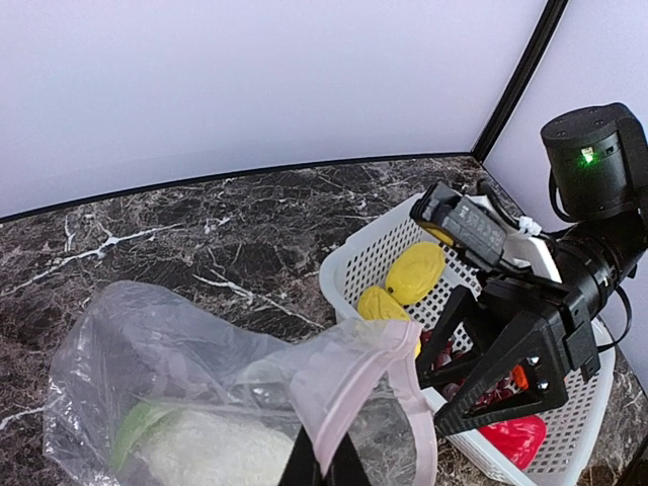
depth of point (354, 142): 62.3 cm
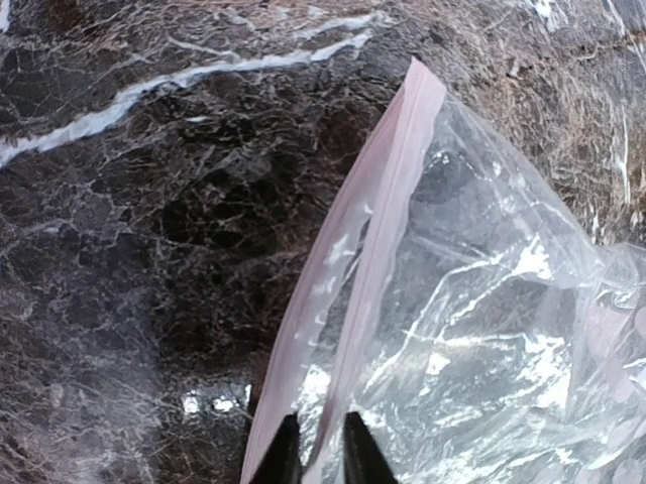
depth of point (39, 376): 9.7 cm
